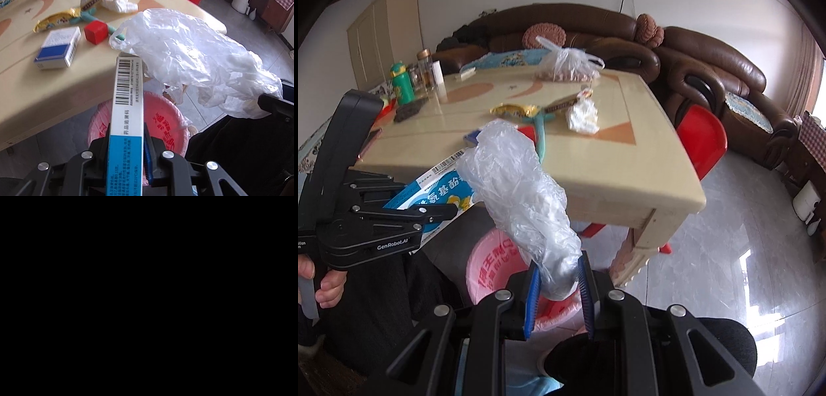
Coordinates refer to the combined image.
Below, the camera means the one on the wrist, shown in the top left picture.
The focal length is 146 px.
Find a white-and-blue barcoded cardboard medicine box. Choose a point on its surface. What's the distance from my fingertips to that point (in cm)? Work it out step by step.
Where the fingertips would meet: at (128, 130), depth ≈ 13.1 cm
White-and-blue barcoded cardboard medicine box: at (127, 129), depth ≈ 7.8 cm
Ahead = object depth - fingertip depth = 7.8 - 13.1 = -5.3 cm
Right of the fingertips ≈ 0.0 cm
Down from the fingertips ≈ -1.4 cm
Total distance = √(ahead² + right² + down²) = √((-5.3)² + 0.0² + (-1.4)²) = 5.5 cm
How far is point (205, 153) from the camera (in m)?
0.319
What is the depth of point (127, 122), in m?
0.080
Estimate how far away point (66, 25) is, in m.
0.275
